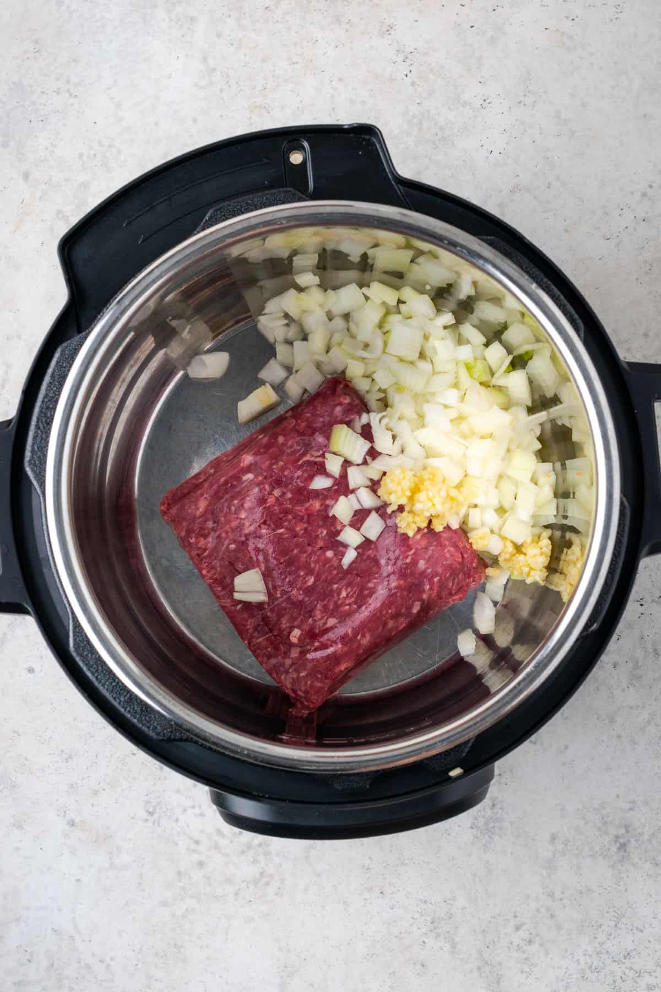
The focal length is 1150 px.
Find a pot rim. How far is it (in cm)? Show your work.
Position in the image: (109, 343)
Edge pixels: (69, 375), (596, 597)
Span in pixels = √((596 − 69)² + (597 − 375)²) = 572 px
True span ≈ 22.1 cm
Depth = focal length × true span / span in pixels = 1150 × 22.1 / 572 = 44.4 cm
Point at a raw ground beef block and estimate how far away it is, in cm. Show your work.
Position in the image: (309, 554)
Edge pixels: (226, 452), (389, 646)
Span in pixels = √((389 − 226)² + (646 − 452)²) = 253 px
True span ≈ 10.8 cm
Depth = focal length × true span / span in pixels = 1150 × 10.8 / 253 = 49.1 cm
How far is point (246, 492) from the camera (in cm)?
48.9
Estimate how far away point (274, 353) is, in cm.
53.6
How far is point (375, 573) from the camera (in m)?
0.489
